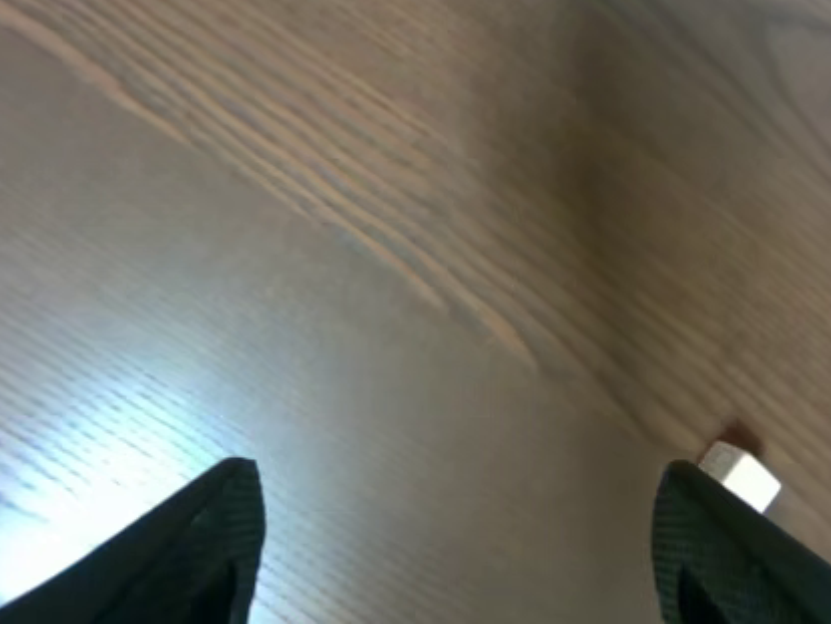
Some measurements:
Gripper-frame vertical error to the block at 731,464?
It's 18.4 cm down.
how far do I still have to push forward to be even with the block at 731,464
20.1 cm in the pointing direction.
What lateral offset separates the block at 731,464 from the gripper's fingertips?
Just about 15.3 cm right.
